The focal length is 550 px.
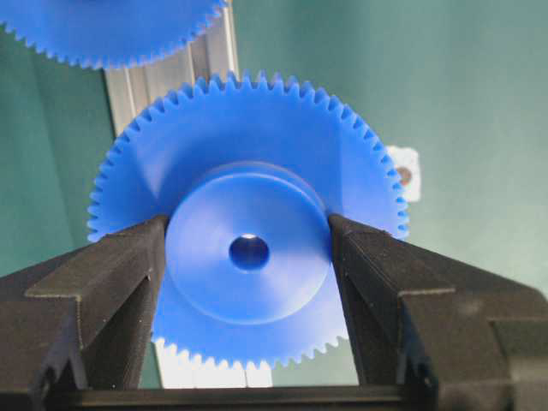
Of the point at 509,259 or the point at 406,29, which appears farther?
the point at 509,259

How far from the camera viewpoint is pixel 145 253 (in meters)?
0.141

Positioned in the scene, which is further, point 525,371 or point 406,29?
point 406,29

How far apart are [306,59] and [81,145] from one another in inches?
5.19

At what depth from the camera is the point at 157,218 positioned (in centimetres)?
15.9

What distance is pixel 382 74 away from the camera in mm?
285

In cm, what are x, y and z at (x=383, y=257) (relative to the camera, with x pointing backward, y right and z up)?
(-12.0, 2.6, -1.2)

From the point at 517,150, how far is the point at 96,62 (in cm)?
22.3

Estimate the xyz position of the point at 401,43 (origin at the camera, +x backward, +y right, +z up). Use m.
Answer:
(-0.279, 0.070, 0.082)

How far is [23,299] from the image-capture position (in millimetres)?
97

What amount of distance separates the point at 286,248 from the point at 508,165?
0.643 ft

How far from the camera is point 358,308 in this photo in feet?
0.447

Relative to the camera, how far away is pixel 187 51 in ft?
0.866

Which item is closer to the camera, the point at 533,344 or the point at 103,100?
the point at 533,344

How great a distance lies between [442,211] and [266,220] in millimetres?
188

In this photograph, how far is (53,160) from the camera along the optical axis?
1.003ft

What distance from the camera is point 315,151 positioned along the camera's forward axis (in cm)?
16.4

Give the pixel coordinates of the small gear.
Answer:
(256, 136)
